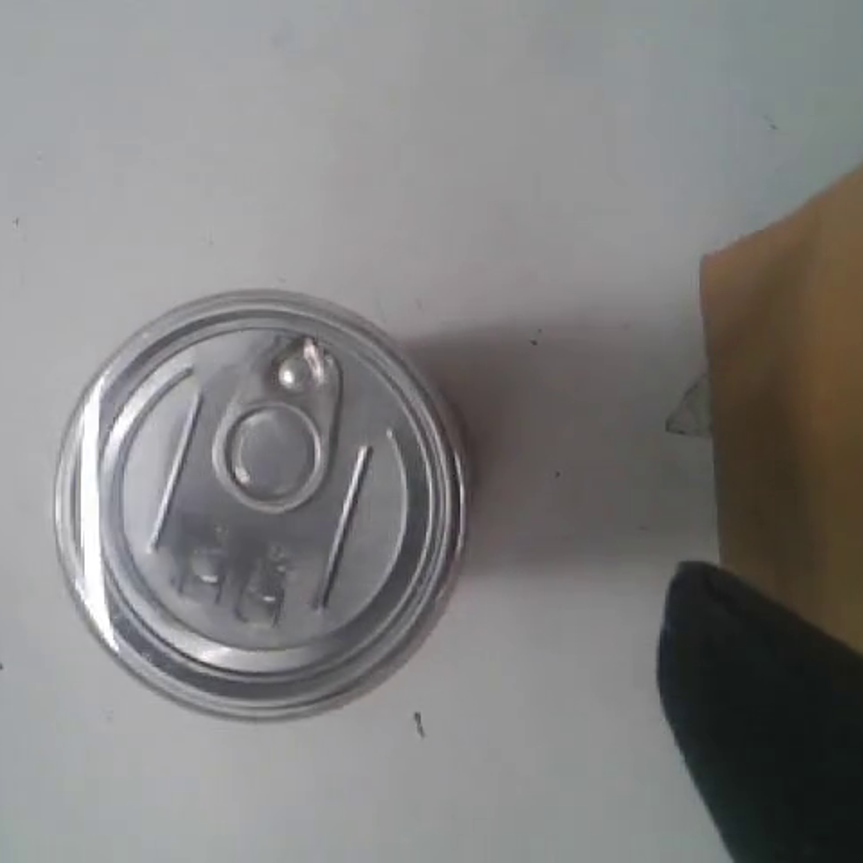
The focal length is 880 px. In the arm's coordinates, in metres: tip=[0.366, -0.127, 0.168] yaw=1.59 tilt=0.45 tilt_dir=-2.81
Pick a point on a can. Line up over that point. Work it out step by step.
Can: at (263, 506)
Going straight down, the gripper lands at: (349, 589)
Error right in the picture ≈ -0.016 m
Error up in the picture ≈ 0.014 m
Picture right, in the arm's axes = (cos(yaw), sin(yaw)) = (cos(1.59), sin(1.59)) = (-0.019, 1.000)
Picture up, in the arm's axes = (-sin(yaw), cos(yaw)) = (-1.000, -0.019)
Move = error right × picture right + error up × picture up = -0.016 × (-0.019, 1.000) + 0.014 × (-1.000, -0.019) = (-0.014, -0.016) m
New position = tip + move = (0.366, -0.127) + (-0.014, -0.016) = (0.352, -0.143) m
Distance to move = √((-0.014)² + (-0.016)²) = 0.021 m
Already lined up (within 0.02 m)? 0.021 ≥ 0.02, so no
